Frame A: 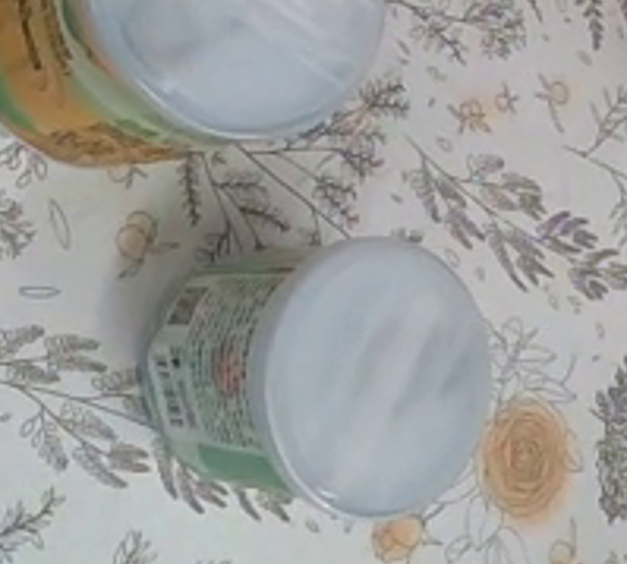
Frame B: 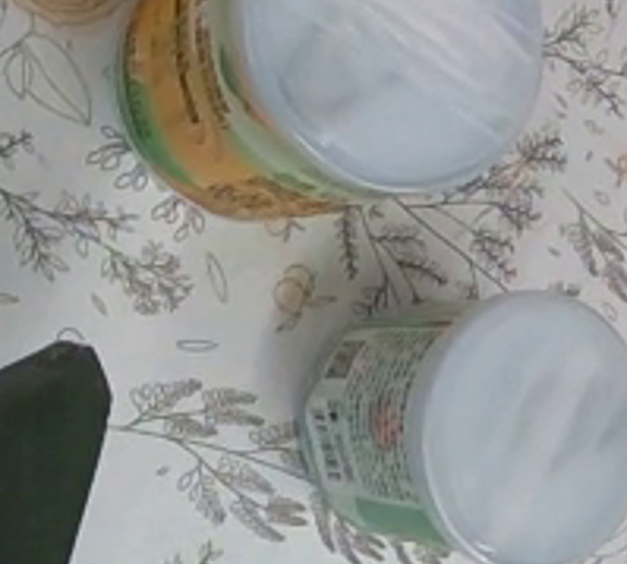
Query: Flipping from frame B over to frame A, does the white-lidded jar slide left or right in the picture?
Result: left
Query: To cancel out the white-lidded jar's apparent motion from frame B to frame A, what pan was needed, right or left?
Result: left
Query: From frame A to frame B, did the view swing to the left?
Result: yes
